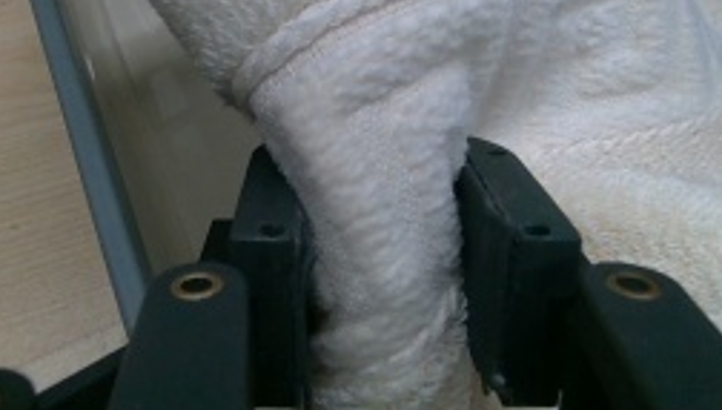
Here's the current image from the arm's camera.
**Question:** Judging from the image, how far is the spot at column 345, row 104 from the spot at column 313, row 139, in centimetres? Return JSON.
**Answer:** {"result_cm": 0.6}

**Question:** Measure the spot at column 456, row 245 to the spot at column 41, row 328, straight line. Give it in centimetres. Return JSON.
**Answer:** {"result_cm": 13.8}

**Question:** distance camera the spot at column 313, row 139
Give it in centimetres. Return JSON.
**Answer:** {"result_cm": 8.2}

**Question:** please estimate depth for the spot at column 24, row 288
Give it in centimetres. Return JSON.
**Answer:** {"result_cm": 18.1}

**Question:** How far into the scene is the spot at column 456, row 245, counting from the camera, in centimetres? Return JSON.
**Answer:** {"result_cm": 9.4}

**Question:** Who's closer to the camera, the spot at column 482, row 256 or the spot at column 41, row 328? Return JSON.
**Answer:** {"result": "spot at column 482, row 256"}

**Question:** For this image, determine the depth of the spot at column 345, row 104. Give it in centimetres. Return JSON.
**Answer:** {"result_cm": 8.2}

